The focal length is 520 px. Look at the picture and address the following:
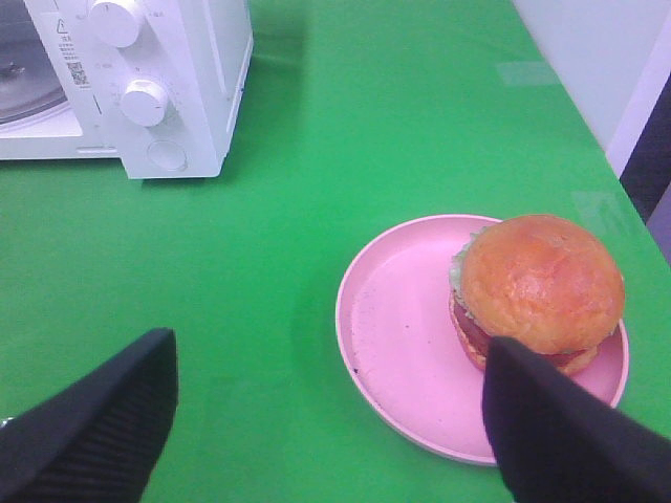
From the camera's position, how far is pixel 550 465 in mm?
93

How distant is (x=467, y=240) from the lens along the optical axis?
44.6 centimetres

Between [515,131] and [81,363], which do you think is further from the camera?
[515,131]

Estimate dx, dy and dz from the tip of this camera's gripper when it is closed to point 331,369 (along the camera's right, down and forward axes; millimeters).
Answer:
(-3, 69, 263)

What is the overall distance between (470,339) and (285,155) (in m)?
0.285

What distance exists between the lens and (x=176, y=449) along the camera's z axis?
1.147 feet

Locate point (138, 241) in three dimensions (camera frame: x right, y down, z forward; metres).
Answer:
(-0.179, 0.008, 0.479)

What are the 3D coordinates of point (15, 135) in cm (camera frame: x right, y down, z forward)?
(-29.0, -8.8, 48.0)

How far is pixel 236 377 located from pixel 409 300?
0.475 ft

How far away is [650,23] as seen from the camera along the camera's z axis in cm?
46.4

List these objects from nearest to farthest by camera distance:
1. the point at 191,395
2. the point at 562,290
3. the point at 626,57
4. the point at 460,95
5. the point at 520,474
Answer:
the point at 520,474, the point at 562,290, the point at 191,395, the point at 626,57, the point at 460,95

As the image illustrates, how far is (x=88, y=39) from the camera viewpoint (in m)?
0.414

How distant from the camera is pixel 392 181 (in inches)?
20.46

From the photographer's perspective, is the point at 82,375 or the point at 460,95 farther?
the point at 460,95

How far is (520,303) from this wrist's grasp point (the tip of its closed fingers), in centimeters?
22.3

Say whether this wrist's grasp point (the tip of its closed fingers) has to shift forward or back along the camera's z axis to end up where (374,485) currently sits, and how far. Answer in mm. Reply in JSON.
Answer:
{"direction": "forward", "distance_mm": 208}

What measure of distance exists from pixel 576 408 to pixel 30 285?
0.468 m

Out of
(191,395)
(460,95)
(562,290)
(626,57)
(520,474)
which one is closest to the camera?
(520,474)

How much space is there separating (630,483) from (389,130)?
0.528 metres

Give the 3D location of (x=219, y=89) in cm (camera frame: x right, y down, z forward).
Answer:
(-11.3, -13.9, 51.3)

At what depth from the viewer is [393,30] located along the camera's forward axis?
0.730m

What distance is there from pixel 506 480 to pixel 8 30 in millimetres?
750

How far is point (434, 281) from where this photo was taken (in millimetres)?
428

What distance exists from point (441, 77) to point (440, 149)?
140mm

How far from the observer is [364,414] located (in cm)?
35.9

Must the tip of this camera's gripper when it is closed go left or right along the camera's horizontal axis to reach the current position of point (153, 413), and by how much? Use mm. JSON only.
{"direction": "left", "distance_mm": 36}

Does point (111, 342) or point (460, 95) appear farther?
point (460, 95)
